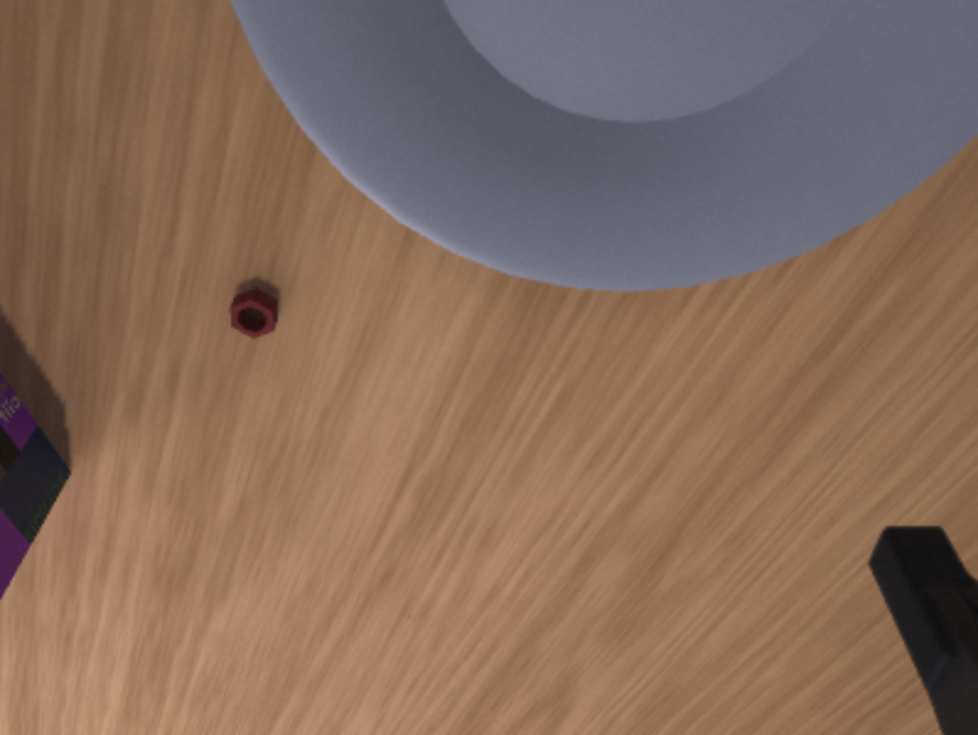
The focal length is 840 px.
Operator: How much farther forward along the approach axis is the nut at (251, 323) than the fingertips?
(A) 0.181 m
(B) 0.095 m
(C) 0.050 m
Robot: (B)
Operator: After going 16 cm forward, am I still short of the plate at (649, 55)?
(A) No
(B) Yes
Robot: (A)
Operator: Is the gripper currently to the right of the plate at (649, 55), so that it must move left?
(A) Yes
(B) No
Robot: (B)
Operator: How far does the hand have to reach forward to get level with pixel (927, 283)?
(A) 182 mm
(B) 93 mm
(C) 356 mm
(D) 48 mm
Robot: (B)
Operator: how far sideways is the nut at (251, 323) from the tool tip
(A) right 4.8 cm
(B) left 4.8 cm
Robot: (B)
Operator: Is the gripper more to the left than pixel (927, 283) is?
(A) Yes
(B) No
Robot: (A)
